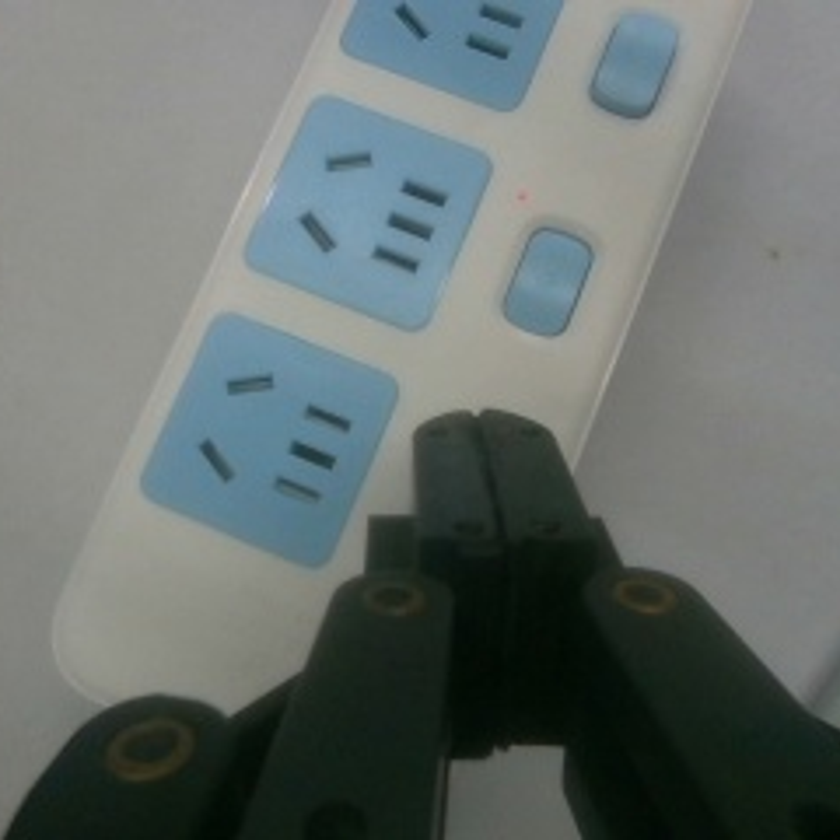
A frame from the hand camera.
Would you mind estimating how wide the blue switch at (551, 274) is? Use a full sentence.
The physical width of the blue switch at (551, 274) comes out to 0.4 in.
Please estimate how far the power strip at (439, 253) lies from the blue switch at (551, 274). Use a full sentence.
In the real scene, the power strip at (439, 253) and the blue switch at (551, 274) are separated by 0.8 in, point to point.
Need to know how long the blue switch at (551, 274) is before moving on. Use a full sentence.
The estimate for the length of the blue switch at (551, 274) is 0.7 in.
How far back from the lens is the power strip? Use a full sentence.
The power strip lies at roughly 5.1 in from the camera.
